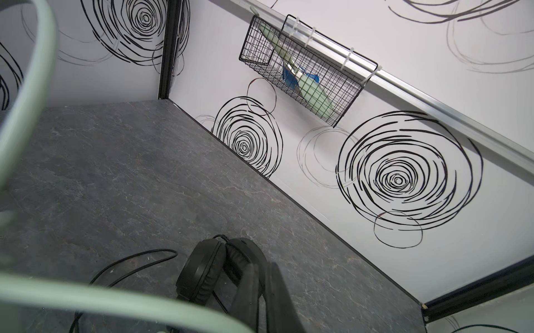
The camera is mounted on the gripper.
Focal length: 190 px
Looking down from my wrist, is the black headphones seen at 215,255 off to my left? yep
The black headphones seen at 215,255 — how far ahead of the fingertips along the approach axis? 0.144 meters
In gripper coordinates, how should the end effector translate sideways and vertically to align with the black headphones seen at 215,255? 0.069 meters left, then 0.167 meters down
